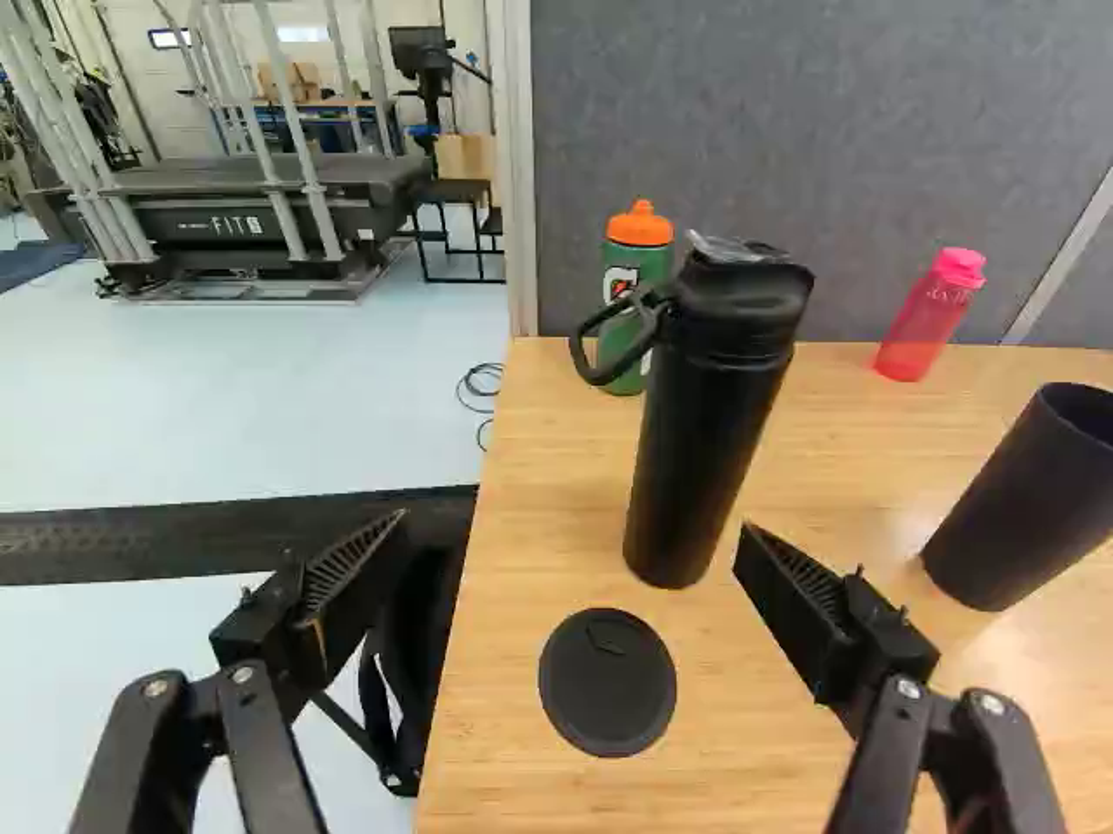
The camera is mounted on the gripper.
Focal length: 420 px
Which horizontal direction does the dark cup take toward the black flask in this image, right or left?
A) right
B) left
B)
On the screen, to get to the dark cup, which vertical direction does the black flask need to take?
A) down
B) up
A)
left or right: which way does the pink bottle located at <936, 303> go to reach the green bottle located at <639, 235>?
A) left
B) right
A)
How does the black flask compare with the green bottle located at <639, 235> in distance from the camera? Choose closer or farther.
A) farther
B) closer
B)
